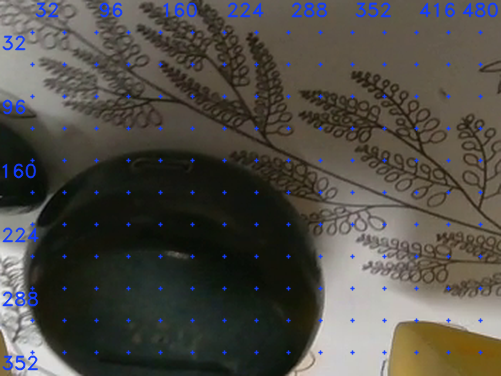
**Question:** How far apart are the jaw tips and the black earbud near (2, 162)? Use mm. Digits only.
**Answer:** 45

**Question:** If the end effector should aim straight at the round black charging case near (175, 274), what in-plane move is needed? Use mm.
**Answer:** left: 4, up: 20

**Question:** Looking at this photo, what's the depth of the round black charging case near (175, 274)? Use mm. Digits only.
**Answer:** 80

